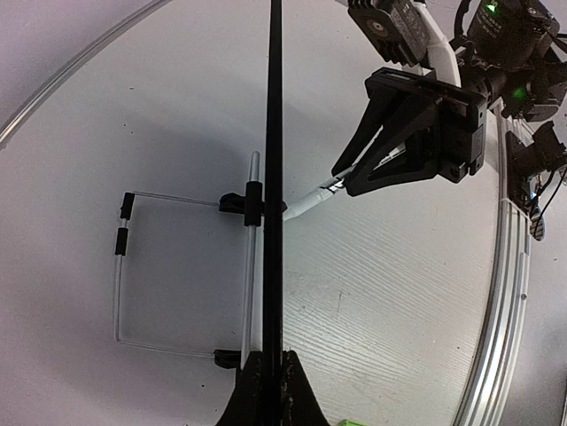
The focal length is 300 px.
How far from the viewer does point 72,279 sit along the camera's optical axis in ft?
0.836

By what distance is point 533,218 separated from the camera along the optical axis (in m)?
0.463

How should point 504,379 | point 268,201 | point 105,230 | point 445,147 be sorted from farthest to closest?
point 504,379 > point 105,230 > point 445,147 > point 268,201

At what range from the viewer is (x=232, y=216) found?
325mm

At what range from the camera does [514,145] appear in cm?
52.6

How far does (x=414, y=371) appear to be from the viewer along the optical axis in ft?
1.011

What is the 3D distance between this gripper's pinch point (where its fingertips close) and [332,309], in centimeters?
23.6

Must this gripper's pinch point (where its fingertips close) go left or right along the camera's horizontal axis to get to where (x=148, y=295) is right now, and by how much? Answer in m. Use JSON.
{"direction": "left", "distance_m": 0.127}

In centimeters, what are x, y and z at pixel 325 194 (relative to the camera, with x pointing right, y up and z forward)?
(3.2, 0.8, 19.2)

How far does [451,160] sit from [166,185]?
279 mm

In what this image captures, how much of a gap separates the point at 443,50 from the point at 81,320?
382mm

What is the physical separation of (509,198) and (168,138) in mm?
593

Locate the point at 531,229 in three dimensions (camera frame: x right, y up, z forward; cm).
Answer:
(50.9, -4.4, 45.2)

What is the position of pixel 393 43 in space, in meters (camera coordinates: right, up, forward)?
(0.071, 0.099, 0.155)

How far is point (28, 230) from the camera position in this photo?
0.840 feet

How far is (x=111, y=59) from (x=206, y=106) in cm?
17.6

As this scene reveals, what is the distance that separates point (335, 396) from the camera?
0.278 metres

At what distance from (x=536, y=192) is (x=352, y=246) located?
1.628 ft

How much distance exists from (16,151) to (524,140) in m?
1.003

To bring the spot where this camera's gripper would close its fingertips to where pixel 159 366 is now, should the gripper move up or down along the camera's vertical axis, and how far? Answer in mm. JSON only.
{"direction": "down", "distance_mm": 102}

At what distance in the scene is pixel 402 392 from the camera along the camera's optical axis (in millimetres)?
295

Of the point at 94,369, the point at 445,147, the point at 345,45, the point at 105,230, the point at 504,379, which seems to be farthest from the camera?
the point at 345,45

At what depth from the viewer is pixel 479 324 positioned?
0.356m

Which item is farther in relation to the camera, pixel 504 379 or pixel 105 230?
pixel 504 379

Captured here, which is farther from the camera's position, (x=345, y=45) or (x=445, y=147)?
(x=345, y=45)

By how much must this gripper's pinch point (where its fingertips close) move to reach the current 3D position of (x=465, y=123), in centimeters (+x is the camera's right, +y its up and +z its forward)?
(12.9, 10.9, 7.9)
